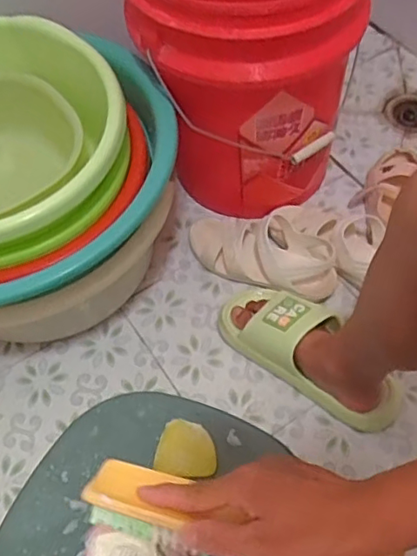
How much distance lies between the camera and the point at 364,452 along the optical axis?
2.438 feet

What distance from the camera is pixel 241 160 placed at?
858 mm

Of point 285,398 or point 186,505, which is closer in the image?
point 186,505

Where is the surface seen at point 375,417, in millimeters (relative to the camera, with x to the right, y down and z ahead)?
(228, 189, 754)

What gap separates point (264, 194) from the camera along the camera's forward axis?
925mm

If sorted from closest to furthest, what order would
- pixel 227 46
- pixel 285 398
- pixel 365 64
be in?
pixel 227 46, pixel 285 398, pixel 365 64

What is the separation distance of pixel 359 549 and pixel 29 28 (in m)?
0.755

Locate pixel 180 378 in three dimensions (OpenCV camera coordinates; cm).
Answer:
(-3.8, 14.5, 82.5)

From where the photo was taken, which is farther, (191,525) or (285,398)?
(285,398)

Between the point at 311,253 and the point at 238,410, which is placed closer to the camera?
the point at 238,410

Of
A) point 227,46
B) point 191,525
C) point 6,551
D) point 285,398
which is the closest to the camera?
point 191,525

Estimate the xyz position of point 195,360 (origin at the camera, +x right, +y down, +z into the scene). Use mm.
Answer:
(-17, 122, 833)

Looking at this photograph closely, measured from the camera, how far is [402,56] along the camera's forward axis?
1.220m

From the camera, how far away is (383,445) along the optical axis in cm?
73.8

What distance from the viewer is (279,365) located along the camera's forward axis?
0.776 meters

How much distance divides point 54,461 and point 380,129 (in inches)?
34.82

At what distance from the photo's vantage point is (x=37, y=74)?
2.761ft

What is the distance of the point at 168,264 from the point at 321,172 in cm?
29.3

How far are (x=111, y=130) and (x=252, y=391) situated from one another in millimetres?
397

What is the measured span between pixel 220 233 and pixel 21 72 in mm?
358

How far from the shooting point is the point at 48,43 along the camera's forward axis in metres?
0.808

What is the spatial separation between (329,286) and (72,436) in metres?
0.480

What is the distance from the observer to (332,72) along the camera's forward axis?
0.775 metres
